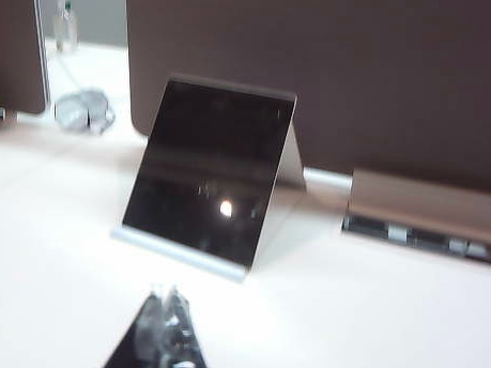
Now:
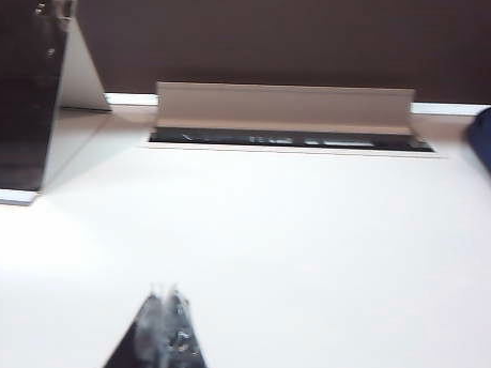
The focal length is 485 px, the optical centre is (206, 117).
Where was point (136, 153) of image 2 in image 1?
[329, 241]
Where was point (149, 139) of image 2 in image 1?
[341, 227]
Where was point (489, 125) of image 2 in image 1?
out of view
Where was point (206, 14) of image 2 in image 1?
[411, 114]
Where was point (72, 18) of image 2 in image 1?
[290, 124]
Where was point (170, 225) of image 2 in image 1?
[363, 332]
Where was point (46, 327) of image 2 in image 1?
out of view
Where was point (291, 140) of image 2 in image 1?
[489, 253]
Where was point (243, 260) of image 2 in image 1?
out of view
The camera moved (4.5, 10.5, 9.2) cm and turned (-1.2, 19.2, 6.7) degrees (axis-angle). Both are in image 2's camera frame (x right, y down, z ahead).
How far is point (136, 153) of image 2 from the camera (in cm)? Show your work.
Same point in image 1: (329, 241)
Lens distortion: small
Corrected for the turn = (329, 241) rotated by (1.2, -19.2, -6.7) degrees = (176, 221)
Shift in y = 221 - 153 = 68 px
Pixels from centre = 221 - 117 = 104 px
Depth = (focal length * move down - pixels from centre * move ahead) / shift = (485 * 10.5 - 104 * 9.2) / 68 = (5092.5 - 956.8) / 68 = 4135.7 / 68 = 60.8 cm
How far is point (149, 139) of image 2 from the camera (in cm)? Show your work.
Same point in image 1: (341, 227)
Lens distortion: small
Corrected for the turn = (341, 227) rotated by (1.2, -19.2, -6.7) degrees = (186, 206)
Shift in y = 206 - 139 = 67 px
Pixels from centre = 206 - 117 = 89 px
Depth = (focal length * move down - pixels from centre * move ahead) / shift = (485 * 10.5 - 89 * 9.2) / 67 = (5092.5 - 818.8) / 67 = 4273.7 / 67 = 63.8 cm
